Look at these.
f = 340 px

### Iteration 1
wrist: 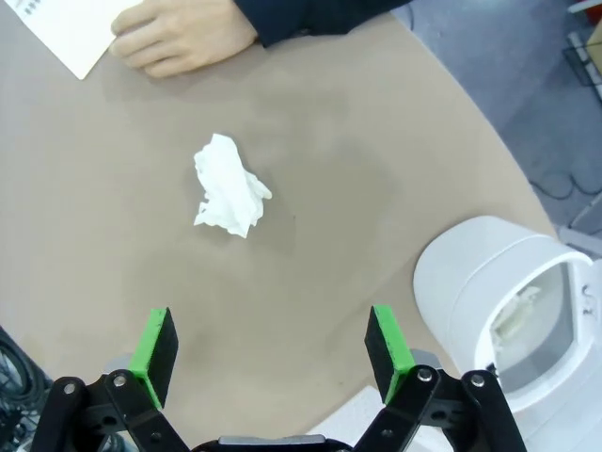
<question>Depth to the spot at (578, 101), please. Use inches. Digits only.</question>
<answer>44.8</answer>
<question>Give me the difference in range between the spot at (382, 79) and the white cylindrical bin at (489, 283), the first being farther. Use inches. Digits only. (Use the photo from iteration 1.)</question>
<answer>2.7</answer>

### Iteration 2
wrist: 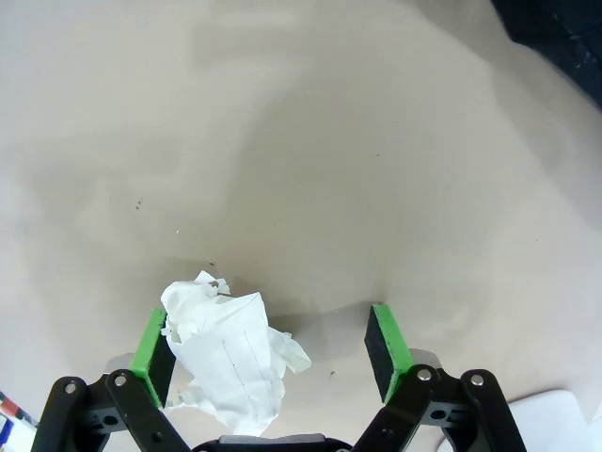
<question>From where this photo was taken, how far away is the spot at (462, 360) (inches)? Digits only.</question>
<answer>6.4</answer>
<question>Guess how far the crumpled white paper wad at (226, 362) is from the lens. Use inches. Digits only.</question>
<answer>4.1</answer>
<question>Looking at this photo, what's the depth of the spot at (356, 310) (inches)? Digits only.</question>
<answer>5.6</answer>
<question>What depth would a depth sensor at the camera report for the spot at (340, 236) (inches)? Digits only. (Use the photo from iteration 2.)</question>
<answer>4.9</answer>
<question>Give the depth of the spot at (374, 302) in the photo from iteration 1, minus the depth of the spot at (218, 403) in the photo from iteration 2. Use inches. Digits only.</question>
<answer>8.9</answer>
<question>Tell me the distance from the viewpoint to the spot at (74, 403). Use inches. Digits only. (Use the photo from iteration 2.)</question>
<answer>2.9</answer>
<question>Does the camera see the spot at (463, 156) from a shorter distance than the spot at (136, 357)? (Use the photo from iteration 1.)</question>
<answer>No</answer>
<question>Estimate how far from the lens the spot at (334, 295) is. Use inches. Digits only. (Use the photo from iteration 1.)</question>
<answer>13.1</answer>
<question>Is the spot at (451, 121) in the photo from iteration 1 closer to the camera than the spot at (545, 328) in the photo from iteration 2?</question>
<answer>No</answer>
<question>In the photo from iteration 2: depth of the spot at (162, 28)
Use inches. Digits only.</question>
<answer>3.4</answer>
